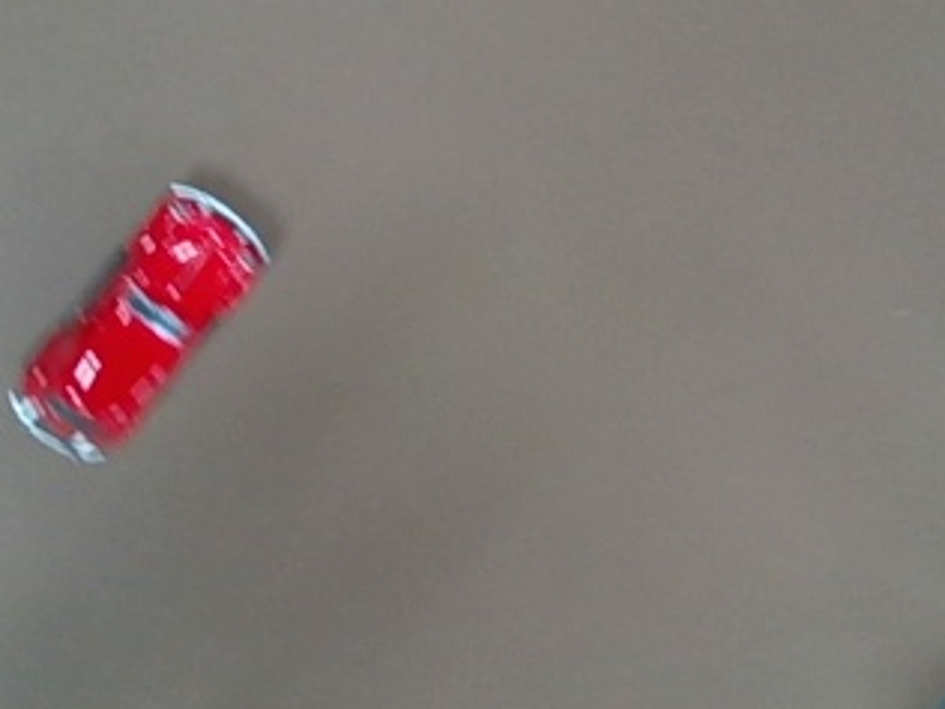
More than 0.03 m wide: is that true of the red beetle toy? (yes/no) Yes.
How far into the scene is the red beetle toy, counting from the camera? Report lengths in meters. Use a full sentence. The camera's distance to the red beetle toy comes out to 0.423 m.
